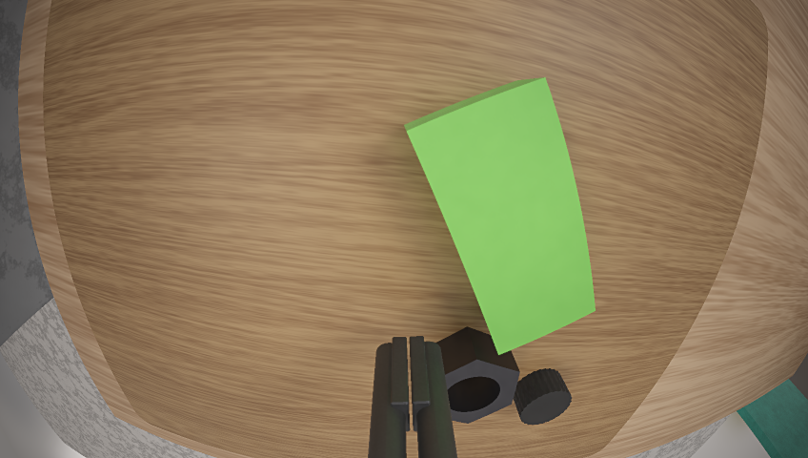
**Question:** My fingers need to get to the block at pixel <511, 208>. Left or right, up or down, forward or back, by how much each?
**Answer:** 29 millimetres right, then 55 millimetres up, then 5 millimetres back.

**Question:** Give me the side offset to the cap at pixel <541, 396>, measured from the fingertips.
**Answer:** 64 millimetres right.

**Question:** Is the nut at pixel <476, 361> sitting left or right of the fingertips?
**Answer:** Right.

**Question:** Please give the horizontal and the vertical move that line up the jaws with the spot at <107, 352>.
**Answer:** 197 millimetres left, then 44 millimetres down.

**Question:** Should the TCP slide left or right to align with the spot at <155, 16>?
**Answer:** Left.

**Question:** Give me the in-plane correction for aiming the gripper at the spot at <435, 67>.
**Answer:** 9 millimetres right, then 96 millimetres up.

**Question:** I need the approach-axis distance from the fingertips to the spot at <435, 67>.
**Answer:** 15 millimetres.

